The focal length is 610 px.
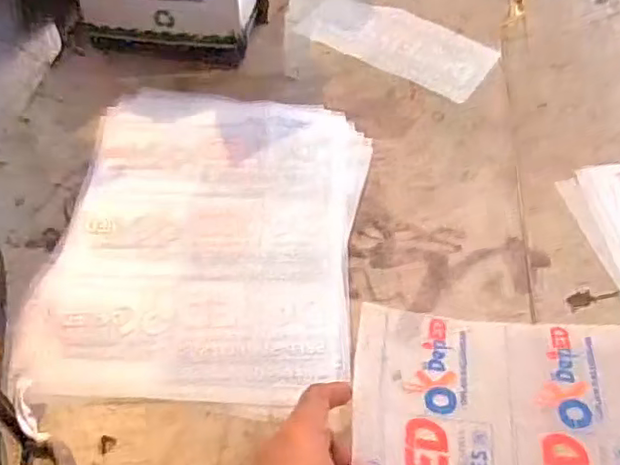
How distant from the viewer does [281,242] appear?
1.910 ft

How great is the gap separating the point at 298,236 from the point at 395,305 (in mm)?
115

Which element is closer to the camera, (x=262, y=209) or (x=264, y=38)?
(x=262, y=209)

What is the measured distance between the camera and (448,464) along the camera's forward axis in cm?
44.8

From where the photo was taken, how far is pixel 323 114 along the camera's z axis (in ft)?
2.30

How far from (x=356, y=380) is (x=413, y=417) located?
5.3cm

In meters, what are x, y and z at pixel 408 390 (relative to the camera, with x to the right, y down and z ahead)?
(0.079, 0.127, 0.489)

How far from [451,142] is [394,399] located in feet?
1.06

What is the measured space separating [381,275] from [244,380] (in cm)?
16.4

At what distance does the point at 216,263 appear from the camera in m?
0.56

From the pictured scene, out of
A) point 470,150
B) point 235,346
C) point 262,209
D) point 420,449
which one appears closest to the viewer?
point 420,449

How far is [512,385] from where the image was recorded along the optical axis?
0.49 metres

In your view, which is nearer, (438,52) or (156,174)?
(156,174)

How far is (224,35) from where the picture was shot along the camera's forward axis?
2.360 feet

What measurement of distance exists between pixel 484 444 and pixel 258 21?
0.57 meters

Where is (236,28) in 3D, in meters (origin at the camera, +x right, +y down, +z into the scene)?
(-0.084, -0.232, 0.711)

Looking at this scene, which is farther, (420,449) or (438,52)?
(438,52)

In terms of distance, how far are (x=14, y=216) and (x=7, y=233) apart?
0.069ft

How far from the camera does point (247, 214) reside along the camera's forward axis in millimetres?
600

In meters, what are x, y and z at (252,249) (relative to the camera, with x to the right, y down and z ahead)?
(-0.054, 0.016, 0.576)

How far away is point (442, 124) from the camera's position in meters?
0.70

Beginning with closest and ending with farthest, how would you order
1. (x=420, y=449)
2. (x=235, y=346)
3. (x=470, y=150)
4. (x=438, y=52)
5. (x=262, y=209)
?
(x=420, y=449) < (x=235, y=346) < (x=262, y=209) < (x=470, y=150) < (x=438, y=52)

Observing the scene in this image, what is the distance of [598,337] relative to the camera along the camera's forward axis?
50.3 cm
